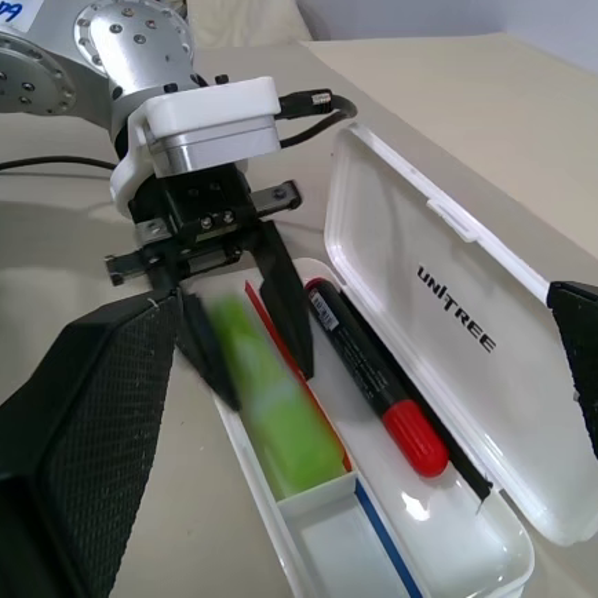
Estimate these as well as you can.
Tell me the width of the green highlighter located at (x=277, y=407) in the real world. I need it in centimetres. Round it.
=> Around 3 cm across.
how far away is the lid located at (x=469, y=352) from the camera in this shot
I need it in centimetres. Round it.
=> I'd estimate 24 cm.
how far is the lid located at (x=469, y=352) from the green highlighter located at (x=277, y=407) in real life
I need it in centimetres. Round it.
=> 9 cm or so.
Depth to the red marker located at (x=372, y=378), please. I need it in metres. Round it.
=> Looks like 0.26 m.
